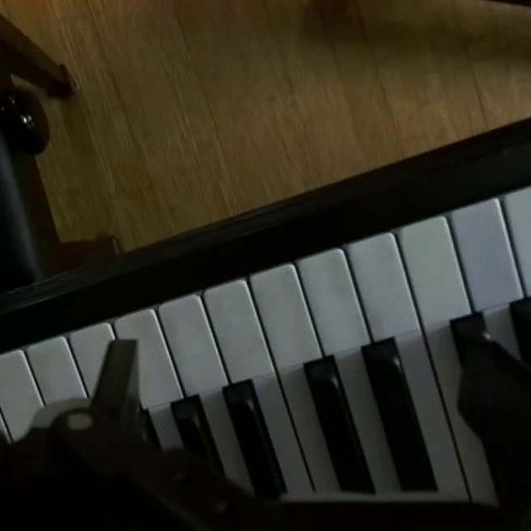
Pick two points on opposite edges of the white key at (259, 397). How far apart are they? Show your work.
Real size ≈ 10.9 cm
Opposite edges: (223, 285), (289, 491)
Size in the image = √((289 - 223)² + (491 - 285)²) = 216 px
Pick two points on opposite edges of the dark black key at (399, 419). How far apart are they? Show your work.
Real size ≈ 7.7 cm
Opposite edges: (377, 342), (419, 489)
Size in the image = √((419 - 377)² + (489 - 342)²) = 153 px
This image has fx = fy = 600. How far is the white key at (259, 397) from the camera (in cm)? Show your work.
Distance from the camera = focal length · real size / size in the image = 600 · 10.9 / 216 = 30.3 cm
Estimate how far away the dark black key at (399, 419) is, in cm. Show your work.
Distance from the camera = focal length · real size / size in the image = 600 · 7.7 / 153 = 30.2 cm
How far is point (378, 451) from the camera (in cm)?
29.2
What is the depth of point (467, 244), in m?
0.27
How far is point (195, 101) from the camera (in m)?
1.01
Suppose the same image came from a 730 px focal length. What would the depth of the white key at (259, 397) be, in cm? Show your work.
Distance from the camera = focal length · real size / size in the image = 730 · 10.9 / 216 = 36.8 cm
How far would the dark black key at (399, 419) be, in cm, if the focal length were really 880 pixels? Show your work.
Distance from the camera = focal length · real size / size in the image = 880 · 7.7 / 153 = 44.3 cm
